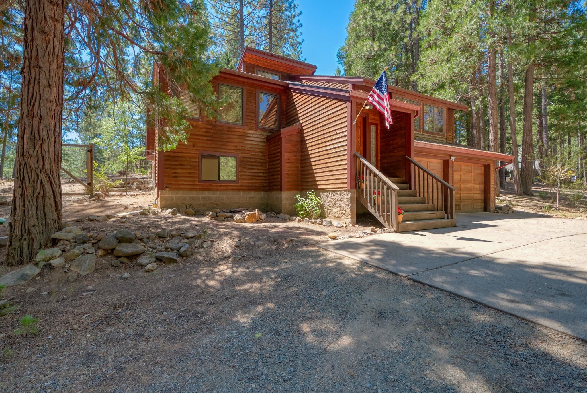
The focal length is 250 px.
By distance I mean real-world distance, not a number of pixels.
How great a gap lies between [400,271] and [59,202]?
18.6ft

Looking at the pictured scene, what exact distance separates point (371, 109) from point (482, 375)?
27.6ft

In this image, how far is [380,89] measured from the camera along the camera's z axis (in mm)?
6703

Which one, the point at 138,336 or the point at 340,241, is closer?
the point at 138,336

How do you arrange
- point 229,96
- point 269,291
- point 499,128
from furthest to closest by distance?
point 499,128 > point 229,96 > point 269,291

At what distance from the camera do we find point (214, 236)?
5383 mm

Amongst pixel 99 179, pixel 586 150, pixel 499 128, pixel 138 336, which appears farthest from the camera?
pixel 586 150

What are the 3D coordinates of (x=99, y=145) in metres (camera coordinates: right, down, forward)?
(-17.24, -4.55, 22.69)

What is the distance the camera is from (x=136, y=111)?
7.91 metres

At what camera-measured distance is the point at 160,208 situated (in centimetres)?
865

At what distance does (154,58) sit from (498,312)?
7.38m

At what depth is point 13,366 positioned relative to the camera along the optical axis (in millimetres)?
1927

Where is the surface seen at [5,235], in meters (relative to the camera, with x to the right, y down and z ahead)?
(-5.43, 0.74, 4.79)

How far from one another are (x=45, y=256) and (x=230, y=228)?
3.25 metres

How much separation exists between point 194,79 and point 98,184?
11323mm

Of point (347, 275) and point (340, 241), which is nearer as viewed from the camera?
point (347, 275)

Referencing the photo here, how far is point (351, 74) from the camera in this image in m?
20.1

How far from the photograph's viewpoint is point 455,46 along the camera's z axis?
42.4 feet

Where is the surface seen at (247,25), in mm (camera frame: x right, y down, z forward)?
(-3190, -11836, 17672)

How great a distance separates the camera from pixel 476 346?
190 centimetres

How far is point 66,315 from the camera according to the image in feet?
8.73

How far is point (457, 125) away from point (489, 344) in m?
25.6

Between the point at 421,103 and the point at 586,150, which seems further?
the point at 586,150
